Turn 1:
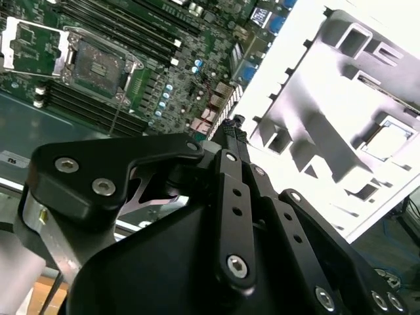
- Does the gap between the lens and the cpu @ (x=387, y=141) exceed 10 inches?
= yep
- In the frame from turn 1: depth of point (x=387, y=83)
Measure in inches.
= 13.6
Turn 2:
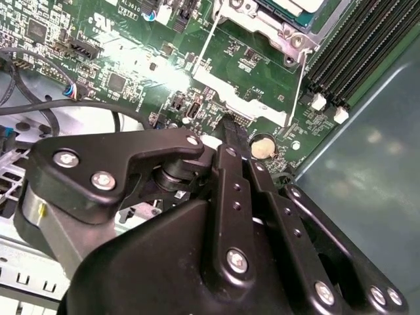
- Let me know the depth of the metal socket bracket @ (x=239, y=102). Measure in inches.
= 7.6
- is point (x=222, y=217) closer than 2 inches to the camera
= nope
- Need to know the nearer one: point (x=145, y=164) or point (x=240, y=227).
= point (x=240, y=227)
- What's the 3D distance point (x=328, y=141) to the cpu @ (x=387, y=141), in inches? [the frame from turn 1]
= 4.9
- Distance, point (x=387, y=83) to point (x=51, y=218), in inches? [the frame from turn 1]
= 16.2
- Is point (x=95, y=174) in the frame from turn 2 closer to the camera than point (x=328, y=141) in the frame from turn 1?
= yep
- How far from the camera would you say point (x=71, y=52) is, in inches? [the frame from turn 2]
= 7.0
